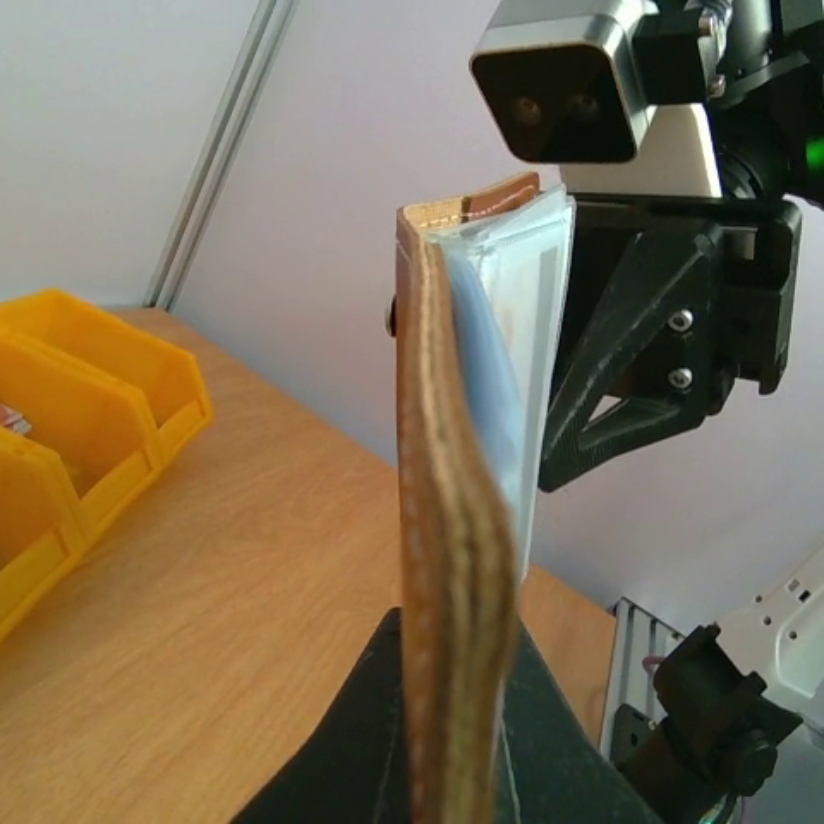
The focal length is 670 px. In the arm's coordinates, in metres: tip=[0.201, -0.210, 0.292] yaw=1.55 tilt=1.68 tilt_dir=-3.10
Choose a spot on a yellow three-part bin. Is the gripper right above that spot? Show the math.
Yellow three-part bin: at (14, 507)
Where the gripper would land: below the image
Error right in the image ~ -0.185 m
Error up in the image ~ 0.282 m
Image right, in the arm's axes = (cos(yaw), sin(yaw)) = (cos(1.55), sin(1.55)) = (0.021, 1.000)
Image up, in the arm's axes = (-sin(yaw), cos(yaw)) = (-1.000, 0.021)
Move = error right * image right + error up * image up = -0.185 * (0.021, 1.000) + 0.282 * (-1.000, 0.021) = (-0.286, -0.179) m
New position = tip + move = (0.201, -0.210) + (-0.286, -0.179) = (-0.085, -0.389) m
Distance to move = sqrt((-0.286)**2 + (-0.179)**2) = 0.337 m
Lined up (within 0.02 m)? 0.337 >= 0.02, so no
